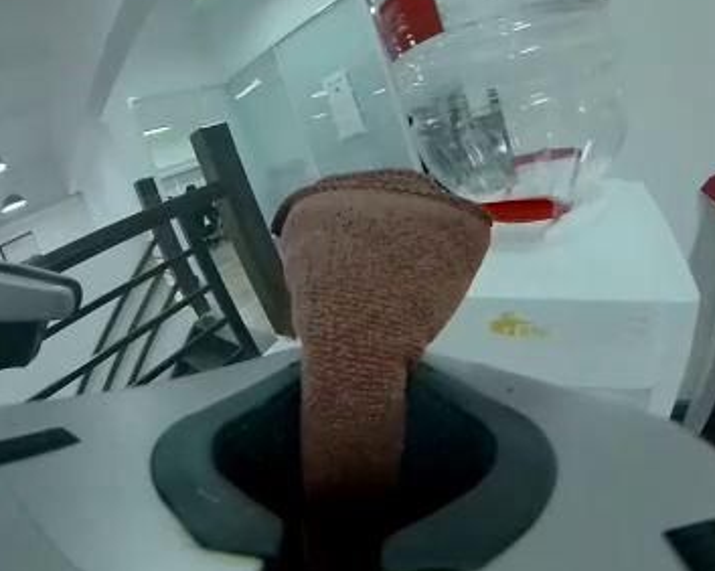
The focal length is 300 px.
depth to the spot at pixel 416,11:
18.3 cm.
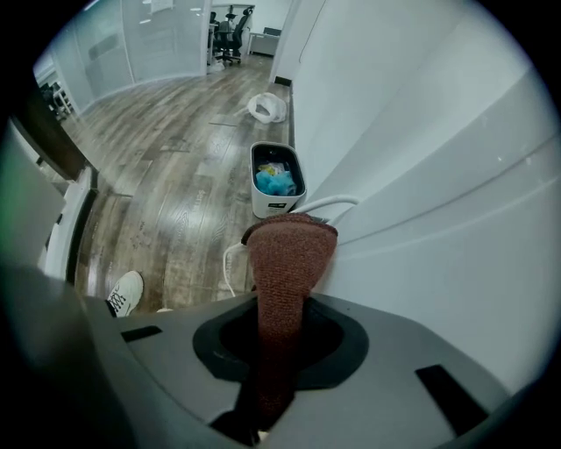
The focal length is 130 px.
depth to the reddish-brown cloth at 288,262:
8.4 cm.
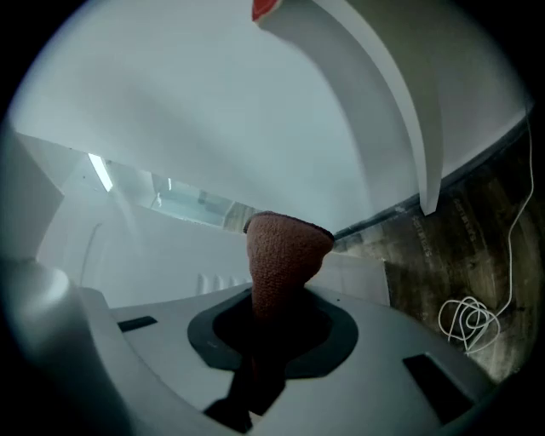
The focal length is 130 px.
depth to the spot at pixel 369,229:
54.1 cm.
